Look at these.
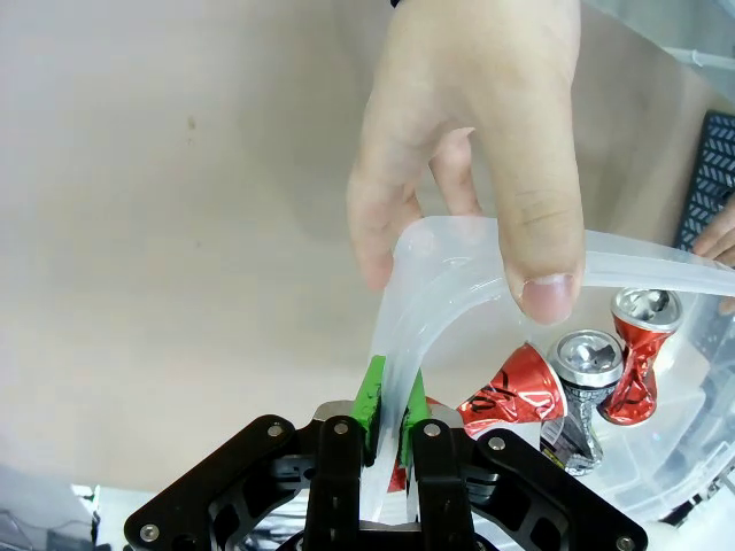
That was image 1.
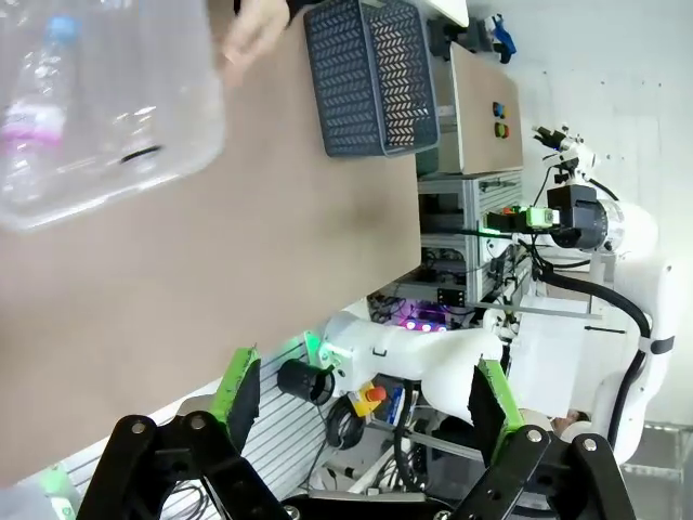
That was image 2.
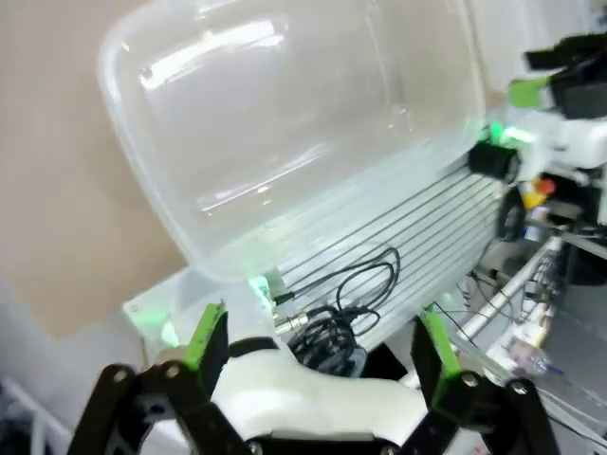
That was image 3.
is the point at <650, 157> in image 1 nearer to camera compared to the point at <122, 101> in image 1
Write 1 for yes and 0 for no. 0
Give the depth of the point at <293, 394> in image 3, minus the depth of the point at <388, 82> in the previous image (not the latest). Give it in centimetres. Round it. -43 cm
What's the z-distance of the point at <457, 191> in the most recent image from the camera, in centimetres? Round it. 72 cm
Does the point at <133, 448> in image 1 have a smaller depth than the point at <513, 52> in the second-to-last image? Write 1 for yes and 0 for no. 1
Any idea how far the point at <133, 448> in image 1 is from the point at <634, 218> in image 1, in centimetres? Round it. 61 cm
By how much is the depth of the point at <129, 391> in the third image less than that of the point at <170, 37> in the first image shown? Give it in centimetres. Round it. 15 cm
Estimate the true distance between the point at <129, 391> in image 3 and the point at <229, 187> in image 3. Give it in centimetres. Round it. 27 cm
